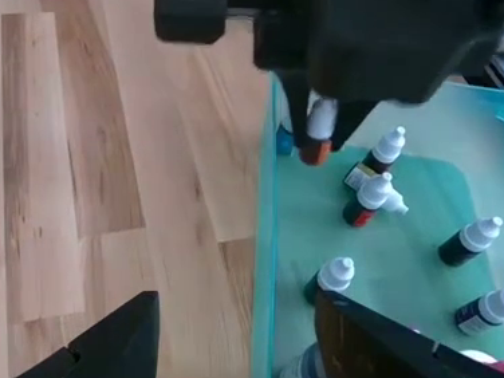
how far forward must the claw go to be level with the bottle located at 472,239
(Unit: centimetres) Use a full sentence. -> Along the tool axis, the bottle located at 472,239 sits beyond the tool tip by 16.1 centimeters.
Test item: indicate whether the bottle located at 472,239 is located left or right of the gripper. Use a full sentence. -> With respect to the fingers, the bottle located at 472,239 is located on the right.
